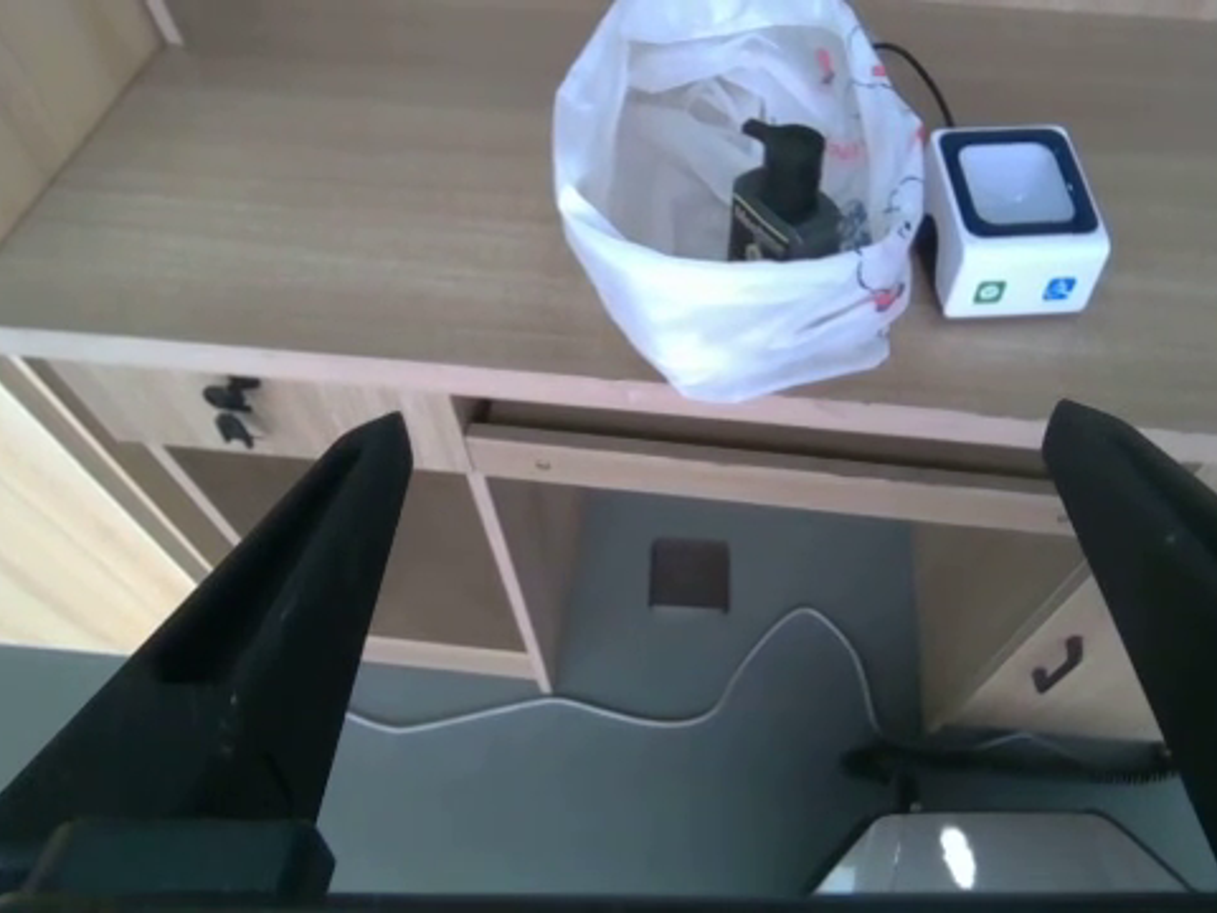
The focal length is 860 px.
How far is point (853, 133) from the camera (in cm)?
59.1
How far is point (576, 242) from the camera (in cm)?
45.2
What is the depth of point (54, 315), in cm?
54.3
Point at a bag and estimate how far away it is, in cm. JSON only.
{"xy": [711, 280], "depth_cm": 42.1}
